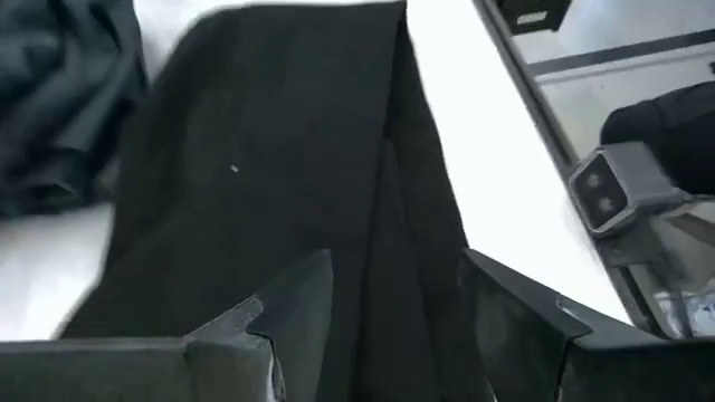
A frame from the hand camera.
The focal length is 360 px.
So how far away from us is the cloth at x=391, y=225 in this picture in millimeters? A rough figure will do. 245 millimetres
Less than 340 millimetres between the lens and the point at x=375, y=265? Yes
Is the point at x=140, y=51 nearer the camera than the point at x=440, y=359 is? No
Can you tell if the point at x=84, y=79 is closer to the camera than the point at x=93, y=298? No
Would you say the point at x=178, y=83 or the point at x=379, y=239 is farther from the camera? The point at x=178, y=83
